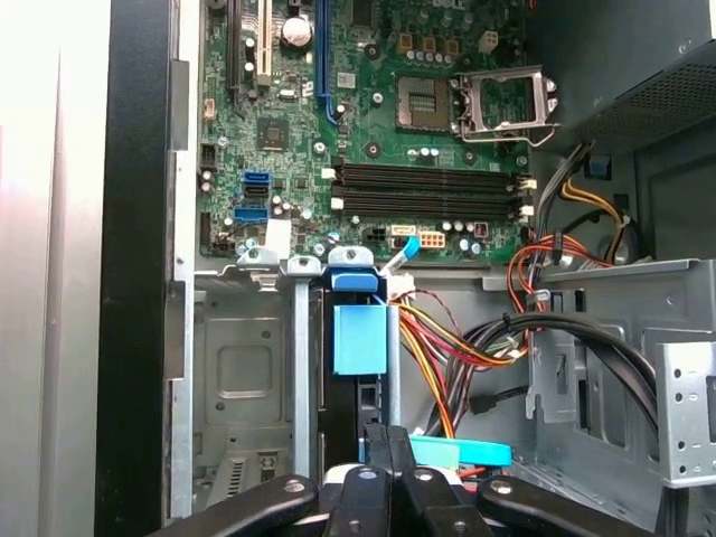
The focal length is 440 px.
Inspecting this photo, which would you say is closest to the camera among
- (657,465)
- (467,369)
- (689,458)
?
(689,458)

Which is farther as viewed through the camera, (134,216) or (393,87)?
(393,87)

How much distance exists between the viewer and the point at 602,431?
0.325 meters

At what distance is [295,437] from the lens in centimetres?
16.4

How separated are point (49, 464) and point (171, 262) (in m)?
0.232

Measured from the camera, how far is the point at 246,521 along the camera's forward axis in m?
0.087

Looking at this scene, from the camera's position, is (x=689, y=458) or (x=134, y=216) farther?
(x=689, y=458)

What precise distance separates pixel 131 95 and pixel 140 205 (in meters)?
0.036

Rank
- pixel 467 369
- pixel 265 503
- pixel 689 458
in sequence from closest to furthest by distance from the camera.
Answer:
pixel 265 503, pixel 689 458, pixel 467 369

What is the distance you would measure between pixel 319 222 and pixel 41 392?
213 millimetres

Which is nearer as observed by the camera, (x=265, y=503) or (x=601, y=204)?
(x=265, y=503)

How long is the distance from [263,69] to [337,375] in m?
0.230

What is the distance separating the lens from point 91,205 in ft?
0.981

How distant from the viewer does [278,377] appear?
310 mm

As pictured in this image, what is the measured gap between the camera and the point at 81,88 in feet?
0.991

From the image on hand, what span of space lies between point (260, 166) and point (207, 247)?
6.6 centimetres

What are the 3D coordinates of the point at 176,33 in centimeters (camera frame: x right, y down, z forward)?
(-6.2, -8.2, 14.9)

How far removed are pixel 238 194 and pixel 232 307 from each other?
0.077m

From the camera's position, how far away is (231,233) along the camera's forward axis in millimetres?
289

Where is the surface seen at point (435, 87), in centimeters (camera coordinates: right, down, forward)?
(5.8, -14.1, 33.1)

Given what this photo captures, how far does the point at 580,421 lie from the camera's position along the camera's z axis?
33.8 centimetres

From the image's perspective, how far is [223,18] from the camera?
0.305 metres

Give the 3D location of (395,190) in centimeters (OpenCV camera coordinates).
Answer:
(2.7, -6.0, 31.7)
